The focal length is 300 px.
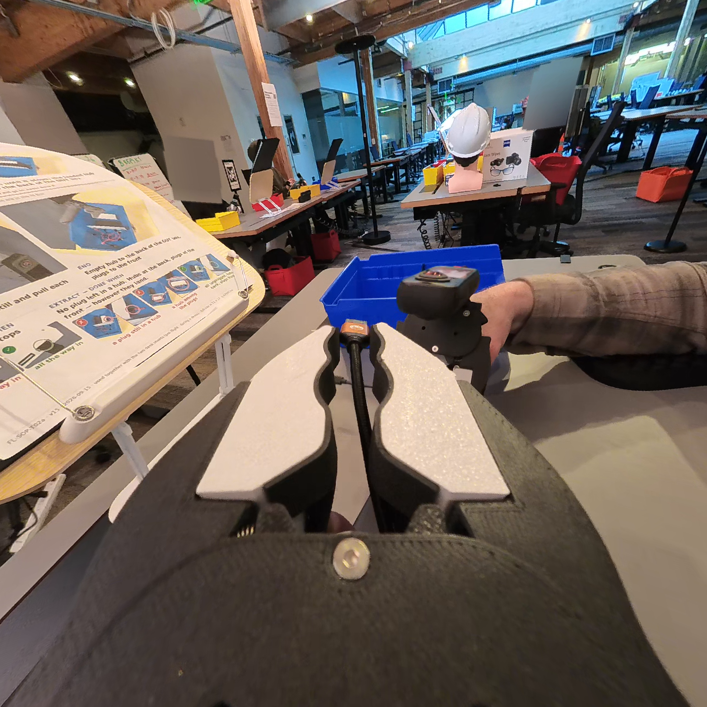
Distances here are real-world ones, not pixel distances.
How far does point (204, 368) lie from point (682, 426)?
7.442 ft

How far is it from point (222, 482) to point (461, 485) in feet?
0.169

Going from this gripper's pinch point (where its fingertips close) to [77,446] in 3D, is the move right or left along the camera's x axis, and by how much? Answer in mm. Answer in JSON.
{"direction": "left", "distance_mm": 197}

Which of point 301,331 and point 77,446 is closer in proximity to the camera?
point 77,446

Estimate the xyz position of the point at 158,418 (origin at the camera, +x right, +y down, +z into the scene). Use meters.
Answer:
(-1.113, 0.372, 1.690)

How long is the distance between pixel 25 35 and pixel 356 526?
742.4cm

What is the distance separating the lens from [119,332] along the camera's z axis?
262 mm

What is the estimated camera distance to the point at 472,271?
9.69 inches

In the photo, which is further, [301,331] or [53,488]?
[53,488]

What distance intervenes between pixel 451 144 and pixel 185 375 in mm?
2150

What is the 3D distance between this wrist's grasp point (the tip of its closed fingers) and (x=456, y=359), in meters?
0.165

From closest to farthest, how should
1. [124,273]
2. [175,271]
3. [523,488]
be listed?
[523,488]
[124,273]
[175,271]

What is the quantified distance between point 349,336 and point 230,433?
7.3 centimetres

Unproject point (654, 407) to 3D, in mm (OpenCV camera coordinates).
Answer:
(339, 60, 334)

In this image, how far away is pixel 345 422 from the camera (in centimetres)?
39.6

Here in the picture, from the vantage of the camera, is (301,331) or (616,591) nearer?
(616,591)

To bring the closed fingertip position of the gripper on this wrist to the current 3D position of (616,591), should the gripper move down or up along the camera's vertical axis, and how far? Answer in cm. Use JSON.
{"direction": "down", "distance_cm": 5.0}

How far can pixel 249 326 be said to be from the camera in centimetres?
251.6

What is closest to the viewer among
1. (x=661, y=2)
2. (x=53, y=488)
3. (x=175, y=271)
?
(x=175, y=271)

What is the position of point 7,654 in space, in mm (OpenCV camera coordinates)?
(-292, 255, 250)

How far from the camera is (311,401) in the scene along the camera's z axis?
0.086 meters

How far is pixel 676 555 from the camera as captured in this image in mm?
228

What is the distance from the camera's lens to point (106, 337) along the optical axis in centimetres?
25.5

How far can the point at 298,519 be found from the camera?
28.2cm

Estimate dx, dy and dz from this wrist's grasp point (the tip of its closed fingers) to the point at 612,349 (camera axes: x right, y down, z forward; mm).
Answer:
(305, 6, 207)

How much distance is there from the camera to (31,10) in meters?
3.863

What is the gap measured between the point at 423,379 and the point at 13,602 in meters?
0.457
